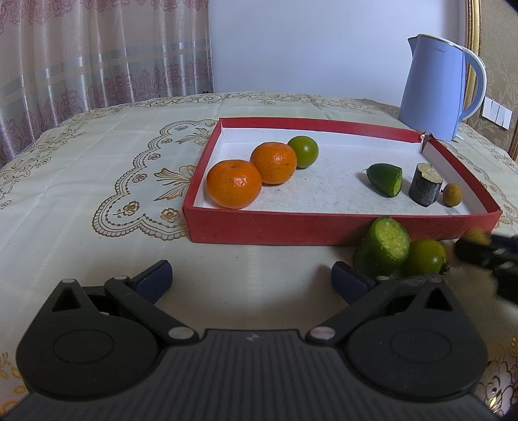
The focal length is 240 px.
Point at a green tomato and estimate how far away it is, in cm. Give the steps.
Pixel: (304, 146)
Opposite edges: (299, 135), (311, 164)
Size in pixels = sqrt((311 - 299)^2 + (164 - 135)^2) = 31 px
Real size: about 3.3 cm
Distance from the camera = focal length * real size / size in pixels = 240 * 3.3 / 31 = 25.5 cm
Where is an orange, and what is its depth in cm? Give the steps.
Pixel: (234, 183)
Opposite edges: (206, 184), (261, 184)
Size in pixels = 261 - 206 = 55 px
Real size: about 4.5 cm
Distance from the camera = focal length * real size / size in pixels = 240 * 4.5 / 55 = 19.6 cm
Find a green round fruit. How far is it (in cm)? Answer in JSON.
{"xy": [427, 255], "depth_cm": 12.7}
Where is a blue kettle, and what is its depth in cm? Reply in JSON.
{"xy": [432, 103], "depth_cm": 37.2}
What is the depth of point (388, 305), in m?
0.076
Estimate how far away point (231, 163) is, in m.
0.195
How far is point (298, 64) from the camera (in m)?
0.992
